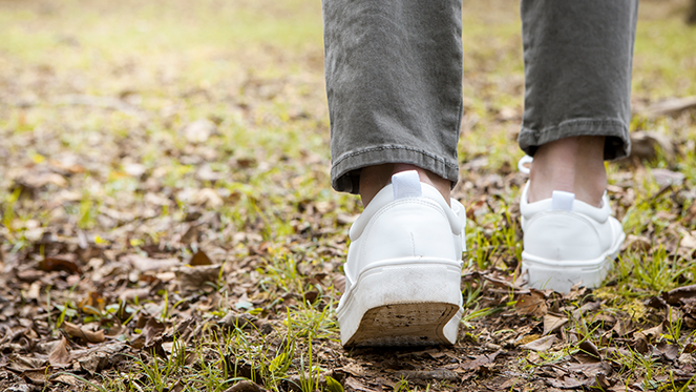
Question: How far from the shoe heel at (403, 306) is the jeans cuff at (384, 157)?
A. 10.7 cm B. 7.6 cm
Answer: A. 10.7 cm

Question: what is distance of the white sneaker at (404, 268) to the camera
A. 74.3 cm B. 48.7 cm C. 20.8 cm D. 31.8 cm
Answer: B. 48.7 cm

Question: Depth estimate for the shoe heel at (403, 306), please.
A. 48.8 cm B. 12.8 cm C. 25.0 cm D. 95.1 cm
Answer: A. 48.8 cm

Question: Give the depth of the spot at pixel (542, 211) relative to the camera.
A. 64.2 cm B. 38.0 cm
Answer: A. 64.2 cm

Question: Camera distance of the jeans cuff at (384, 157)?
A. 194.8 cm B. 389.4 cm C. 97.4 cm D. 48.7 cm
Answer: D. 48.7 cm

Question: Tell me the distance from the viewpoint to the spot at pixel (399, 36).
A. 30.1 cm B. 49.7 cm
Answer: B. 49.7 cm

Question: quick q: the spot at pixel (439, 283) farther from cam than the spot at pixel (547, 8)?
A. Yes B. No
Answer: B. No

